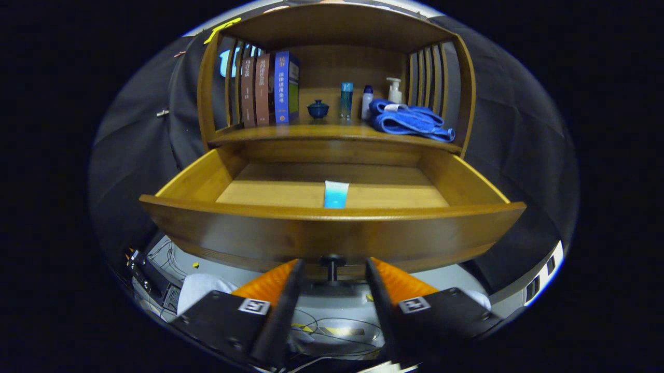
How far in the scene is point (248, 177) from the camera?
358 millimetres

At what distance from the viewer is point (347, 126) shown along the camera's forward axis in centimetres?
35.2

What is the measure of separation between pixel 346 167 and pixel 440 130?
0.24 m

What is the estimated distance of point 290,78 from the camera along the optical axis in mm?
356

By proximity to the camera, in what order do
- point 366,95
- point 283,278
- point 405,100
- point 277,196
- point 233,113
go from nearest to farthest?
point 283,278 < point 277,196 < point 233,113 < point 366,95 < point 405,100

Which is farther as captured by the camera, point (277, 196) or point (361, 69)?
point (361, 69)

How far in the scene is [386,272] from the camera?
0.11 m

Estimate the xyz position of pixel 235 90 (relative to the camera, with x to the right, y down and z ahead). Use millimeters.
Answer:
(-269, -314, 308)

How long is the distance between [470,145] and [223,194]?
1.03 m

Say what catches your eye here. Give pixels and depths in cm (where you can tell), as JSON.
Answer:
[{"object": "drawer", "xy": [332, 233], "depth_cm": 12.2}, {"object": "blue tube", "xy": [336, 194]}]

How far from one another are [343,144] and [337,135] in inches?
4.61

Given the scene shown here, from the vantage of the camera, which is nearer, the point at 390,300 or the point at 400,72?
the point at 390,300

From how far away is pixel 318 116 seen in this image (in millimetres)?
454

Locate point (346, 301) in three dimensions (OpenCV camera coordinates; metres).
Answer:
(0.017, 0.214, 0.235)

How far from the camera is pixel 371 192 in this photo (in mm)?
329

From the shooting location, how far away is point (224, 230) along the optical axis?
0.409ft

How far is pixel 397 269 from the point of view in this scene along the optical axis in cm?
11.4

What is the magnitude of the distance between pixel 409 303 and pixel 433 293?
1.7cm
